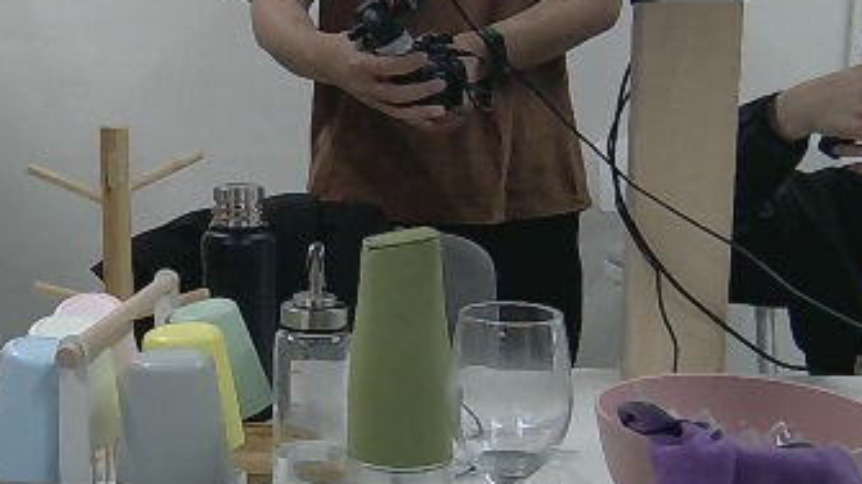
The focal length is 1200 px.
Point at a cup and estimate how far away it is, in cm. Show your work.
Pixel: (176, 446)
Edge pixels: (122, 419), (222, 419)
Apparent span = 222 − 122 = 100 px
Actual span ≈ 6.3 cm
Distance from the camera = focal length × actual span ÷ apparent span = 1200 × 6.3 ÷ 100 = 75.6 cm
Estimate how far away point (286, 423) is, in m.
0.89
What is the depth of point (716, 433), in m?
0.80
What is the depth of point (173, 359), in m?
0.76
